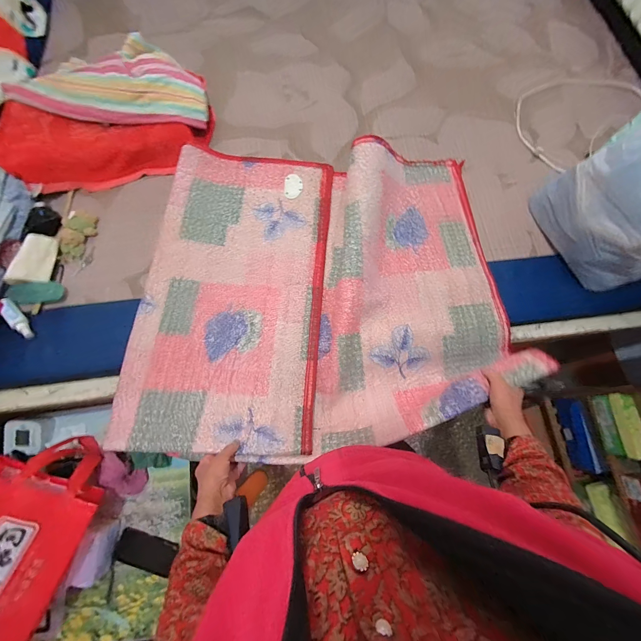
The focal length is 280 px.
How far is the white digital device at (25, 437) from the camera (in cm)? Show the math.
Endpoints: (3, 437), (42, 437)
Physical size ≈ 11.4 cm
Size in pixels = 42 - 3 = 39 px
Depth = focal length × physical size / size in pixels = 280 × 11.4 / 39 = 81.8 cm
